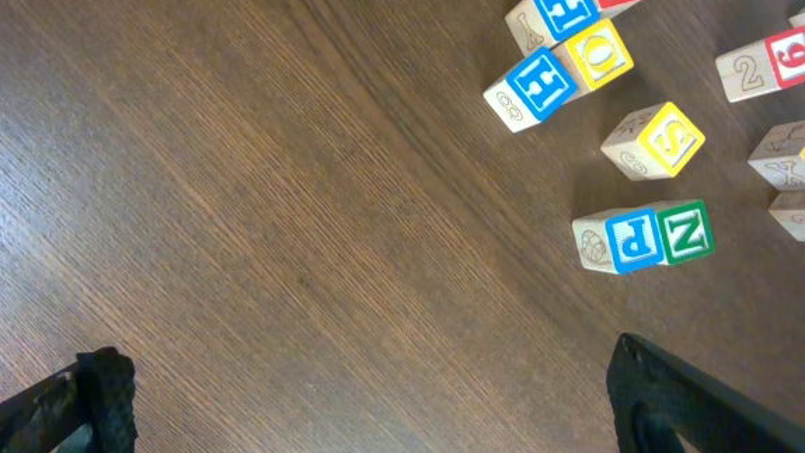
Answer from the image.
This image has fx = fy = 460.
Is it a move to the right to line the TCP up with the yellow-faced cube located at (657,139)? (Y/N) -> Y
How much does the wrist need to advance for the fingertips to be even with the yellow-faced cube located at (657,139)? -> 16.5 centimetres
